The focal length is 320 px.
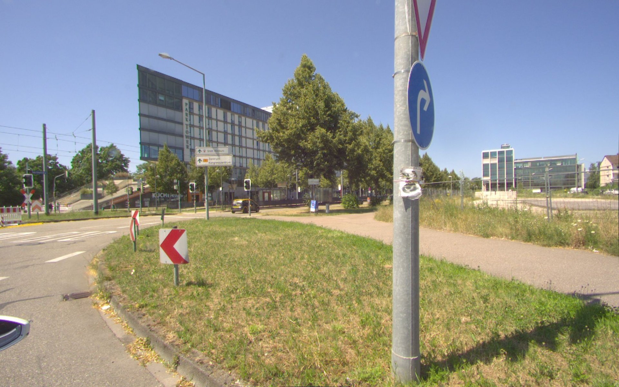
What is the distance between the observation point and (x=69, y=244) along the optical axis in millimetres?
10289

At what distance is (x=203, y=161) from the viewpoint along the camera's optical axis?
2124cm

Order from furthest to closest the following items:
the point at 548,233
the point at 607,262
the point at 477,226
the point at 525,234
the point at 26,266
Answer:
the point at 477,226, the point at 525,234, the point at 548,233, the point at 26,266, the point at 607,262

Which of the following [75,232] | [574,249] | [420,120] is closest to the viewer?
[420,120]

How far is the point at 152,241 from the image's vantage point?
9.55m

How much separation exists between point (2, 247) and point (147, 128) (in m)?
66.1

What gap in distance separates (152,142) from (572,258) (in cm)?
7556

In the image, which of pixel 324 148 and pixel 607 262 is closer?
pixel 607 262

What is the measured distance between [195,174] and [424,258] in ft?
201

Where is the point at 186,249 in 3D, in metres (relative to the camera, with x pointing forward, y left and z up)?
(4.55, 1.77, -0.69)

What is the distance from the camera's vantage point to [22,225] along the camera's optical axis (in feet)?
57.6

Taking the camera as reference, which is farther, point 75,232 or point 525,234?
point 75,232

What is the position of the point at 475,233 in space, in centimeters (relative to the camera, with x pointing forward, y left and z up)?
(1091, -570, -113)

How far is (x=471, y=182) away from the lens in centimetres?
1251

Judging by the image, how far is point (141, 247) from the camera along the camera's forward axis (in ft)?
27.2

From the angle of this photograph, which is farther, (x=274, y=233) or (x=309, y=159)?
(x=309, y=159)

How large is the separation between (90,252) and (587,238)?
12911mm

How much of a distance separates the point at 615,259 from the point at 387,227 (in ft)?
28.0

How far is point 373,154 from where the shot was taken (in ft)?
155

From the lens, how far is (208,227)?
15.4m

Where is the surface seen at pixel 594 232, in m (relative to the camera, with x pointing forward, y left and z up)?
(7.64, -6.89, -0.76)

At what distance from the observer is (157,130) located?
70592 millimetres

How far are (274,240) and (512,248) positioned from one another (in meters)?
6.72
